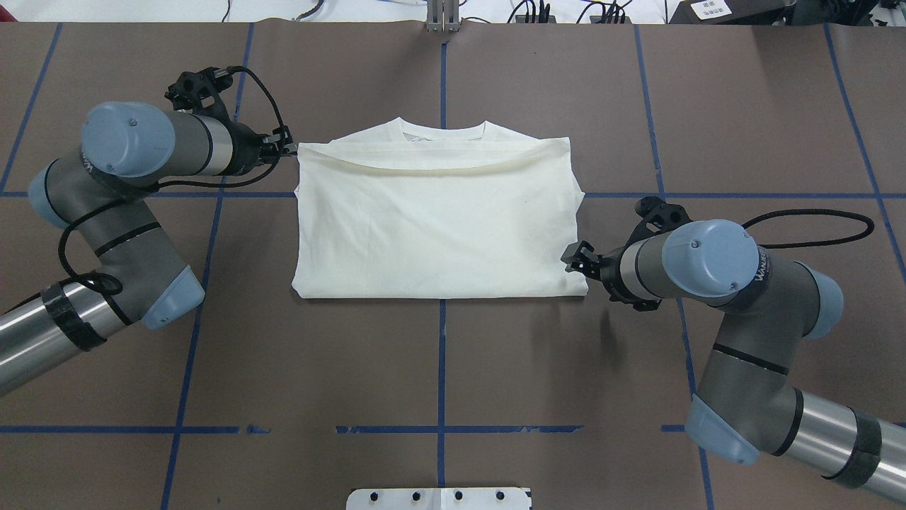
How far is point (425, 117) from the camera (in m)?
0.958
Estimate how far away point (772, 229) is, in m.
0.889
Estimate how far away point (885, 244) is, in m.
0.873
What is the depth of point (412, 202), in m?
0.885
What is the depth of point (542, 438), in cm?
75.7
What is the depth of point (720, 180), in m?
0.916
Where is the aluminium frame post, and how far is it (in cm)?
(442, 15), 99.1 cm
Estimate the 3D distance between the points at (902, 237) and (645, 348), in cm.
52.7
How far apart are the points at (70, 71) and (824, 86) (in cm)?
150.4
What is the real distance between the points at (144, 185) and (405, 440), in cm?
49.3
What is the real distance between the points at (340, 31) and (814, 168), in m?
0.966
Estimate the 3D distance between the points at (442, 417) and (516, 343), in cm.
16.5
